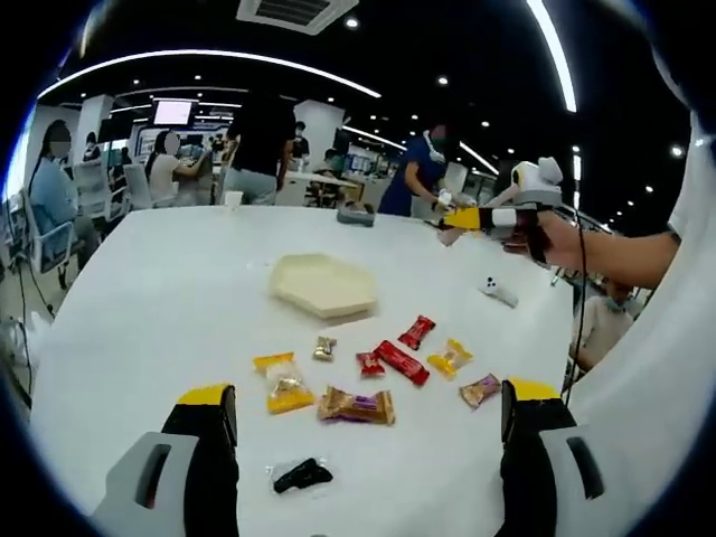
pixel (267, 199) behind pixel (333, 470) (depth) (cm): 138.2
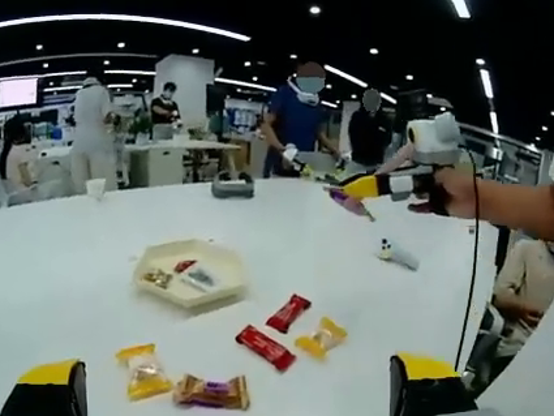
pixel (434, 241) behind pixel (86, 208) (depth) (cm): 13.4
